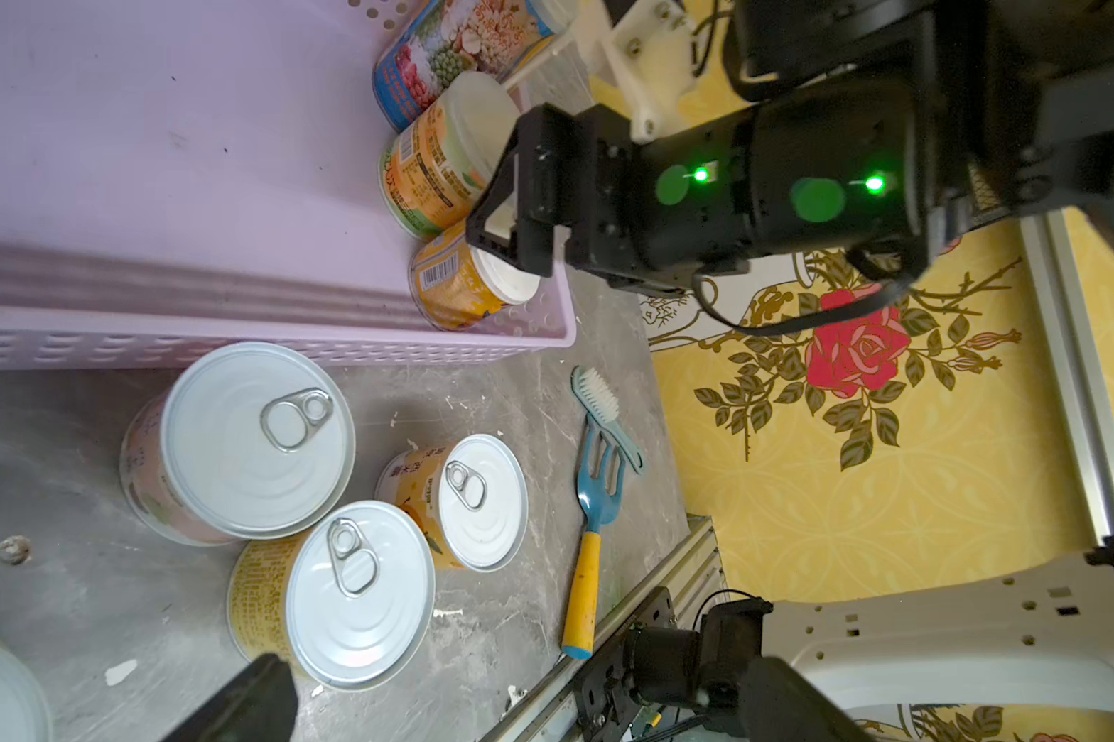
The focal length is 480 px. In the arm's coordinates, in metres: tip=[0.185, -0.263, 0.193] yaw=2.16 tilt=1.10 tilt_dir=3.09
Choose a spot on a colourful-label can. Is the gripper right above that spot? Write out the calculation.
Colourful-label can: at (461, 43)
Where the gripper would land: (186, 630)
Gap right in the image ≈ 0.068 m
Gap up in the image ≈ 0.330 m
Image right, in the arm's axes = (cos(yaw), sin(yaw)) = (cos(2.16), sin(2.16)) = (-0.556, 0.831)
Image up, in the arm's axes = (-sin(yaw), cos(yaw)) = (-0.831, -0.556)
Move = gap right × image right + gap up × image up = 0.068 × (-0.556, 0.831) + 0.330 × (-0.831, -0.556) = (-0.312, -0.127) m
Target = tip + move = (0.185, -0.263) + (-0.312, -0.127) = (-0.127, -0.390) m
Length of the move = √((-0.312)² + (-0.127)²) = 0.337 m
Lined up (within 0.02 m)? 0.337 ≥ 0.02, so no
